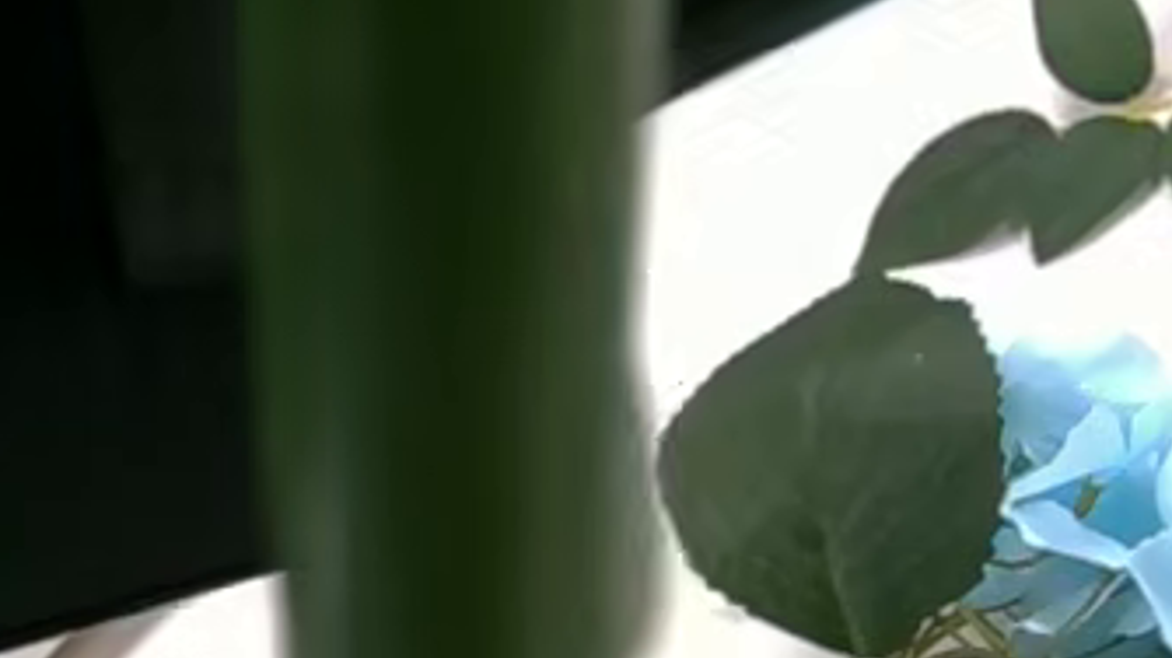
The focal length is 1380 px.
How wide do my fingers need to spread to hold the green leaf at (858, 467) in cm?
approx. 8.4 centimetres

